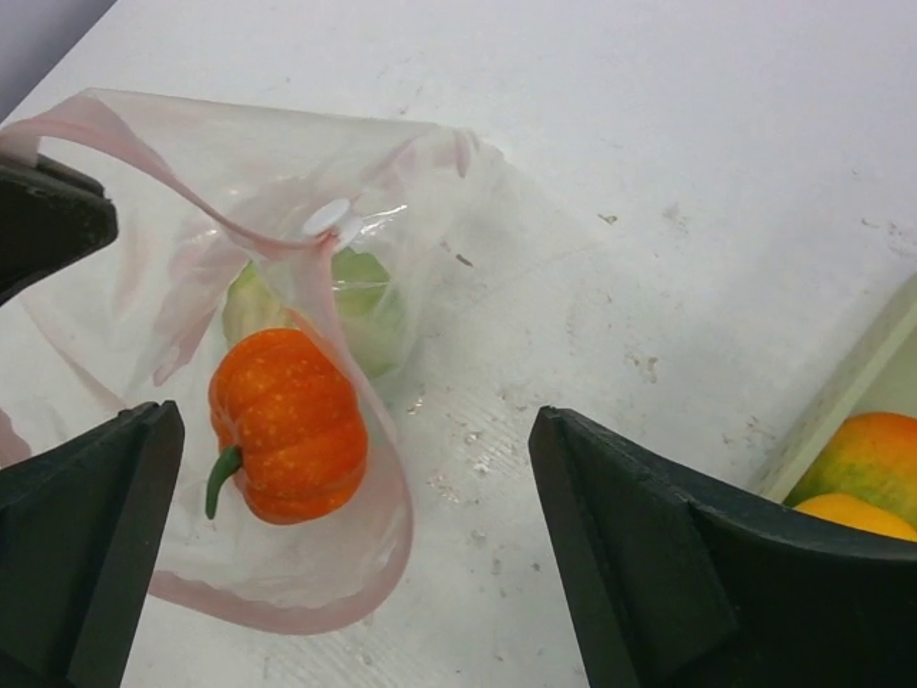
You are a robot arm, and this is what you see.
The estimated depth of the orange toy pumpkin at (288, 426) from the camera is 24.3 cm.
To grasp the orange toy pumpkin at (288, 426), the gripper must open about 6.4 cm.
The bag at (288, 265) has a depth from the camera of 17.8 cm.
